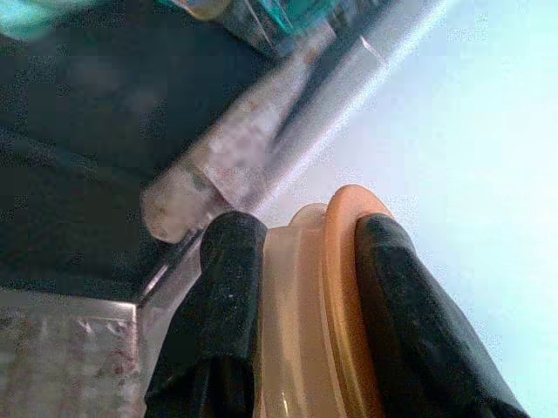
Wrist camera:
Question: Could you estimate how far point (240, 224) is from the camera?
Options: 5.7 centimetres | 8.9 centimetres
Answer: 8.9 centimetres

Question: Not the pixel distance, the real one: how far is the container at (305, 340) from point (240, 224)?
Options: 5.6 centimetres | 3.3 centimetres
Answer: 3.3 centimetres

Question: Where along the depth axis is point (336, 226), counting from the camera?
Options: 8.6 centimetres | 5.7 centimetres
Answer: 8.6 centimetres

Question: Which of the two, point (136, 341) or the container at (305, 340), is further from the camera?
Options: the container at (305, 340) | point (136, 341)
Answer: point (136, 341)

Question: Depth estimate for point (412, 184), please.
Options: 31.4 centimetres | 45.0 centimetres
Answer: 45.0 centimetres

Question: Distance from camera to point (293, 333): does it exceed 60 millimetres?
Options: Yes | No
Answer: Yes

